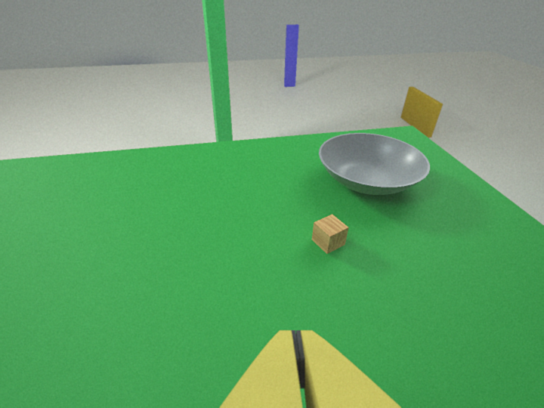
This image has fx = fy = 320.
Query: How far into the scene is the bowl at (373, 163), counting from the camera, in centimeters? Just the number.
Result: 54.5
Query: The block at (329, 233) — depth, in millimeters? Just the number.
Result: 371
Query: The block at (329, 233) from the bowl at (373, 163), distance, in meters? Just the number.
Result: 0.228
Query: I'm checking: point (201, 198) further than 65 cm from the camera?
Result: No
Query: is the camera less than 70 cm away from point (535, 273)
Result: Yes
